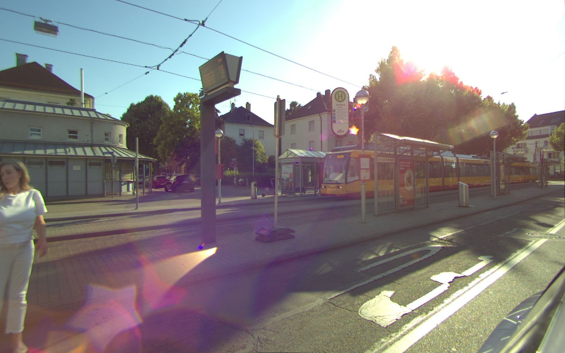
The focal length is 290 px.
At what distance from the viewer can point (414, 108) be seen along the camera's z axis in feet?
89.5

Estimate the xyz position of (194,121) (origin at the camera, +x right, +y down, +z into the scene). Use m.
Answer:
(-12.65, -7.51, 43.75)

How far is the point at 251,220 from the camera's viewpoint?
9.62 meters

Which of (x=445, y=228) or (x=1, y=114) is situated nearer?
(x=445, y=228)

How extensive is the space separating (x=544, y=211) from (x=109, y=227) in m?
15.3

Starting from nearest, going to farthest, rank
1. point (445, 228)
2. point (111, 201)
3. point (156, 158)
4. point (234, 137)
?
point (445, 228) < point (111, 201) < point (156, 158) < point (234, 137)

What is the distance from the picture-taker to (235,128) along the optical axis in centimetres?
5437

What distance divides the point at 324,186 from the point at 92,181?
15.2 m

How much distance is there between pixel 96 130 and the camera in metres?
21.2

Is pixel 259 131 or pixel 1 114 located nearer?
pixel 1 114

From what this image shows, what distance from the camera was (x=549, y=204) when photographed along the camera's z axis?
13702 millimetres

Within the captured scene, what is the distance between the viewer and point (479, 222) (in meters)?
8.90

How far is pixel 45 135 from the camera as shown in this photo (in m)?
19.3

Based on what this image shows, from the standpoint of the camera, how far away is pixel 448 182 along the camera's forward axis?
24.6 meters

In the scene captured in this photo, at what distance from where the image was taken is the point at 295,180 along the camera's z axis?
22358mm

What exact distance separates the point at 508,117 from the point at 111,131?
178ft

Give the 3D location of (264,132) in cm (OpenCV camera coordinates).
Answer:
(-286, -770, 5769)

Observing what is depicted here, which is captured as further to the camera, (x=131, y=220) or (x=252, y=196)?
(x=252, y=196)

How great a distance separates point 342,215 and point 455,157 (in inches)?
805

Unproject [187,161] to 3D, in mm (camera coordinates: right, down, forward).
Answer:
(-14017, -1642, 44955)

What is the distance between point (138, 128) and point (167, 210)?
56.3 metres

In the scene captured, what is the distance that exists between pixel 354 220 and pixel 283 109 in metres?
4.10

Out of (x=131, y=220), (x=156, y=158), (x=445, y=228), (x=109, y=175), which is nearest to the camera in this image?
(x=445, y=228)
